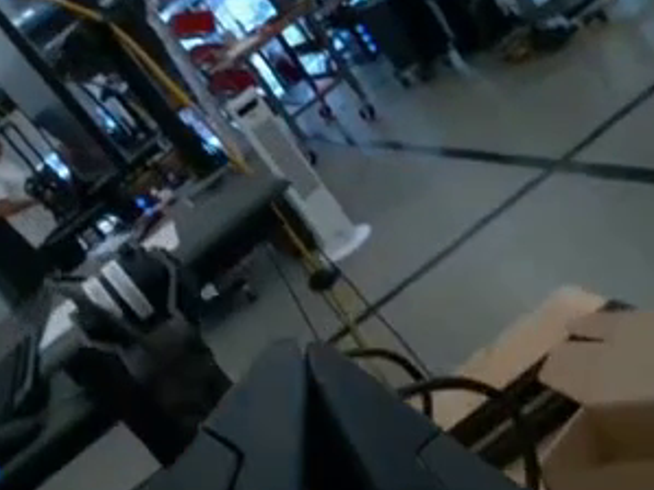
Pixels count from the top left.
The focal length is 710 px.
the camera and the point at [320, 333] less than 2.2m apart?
No.
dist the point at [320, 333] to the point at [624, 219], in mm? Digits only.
1153
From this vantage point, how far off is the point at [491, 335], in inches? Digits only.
89.3
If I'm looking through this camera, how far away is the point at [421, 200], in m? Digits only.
3.486
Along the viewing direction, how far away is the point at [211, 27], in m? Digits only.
4.961
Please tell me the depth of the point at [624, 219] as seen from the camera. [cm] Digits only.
238.0
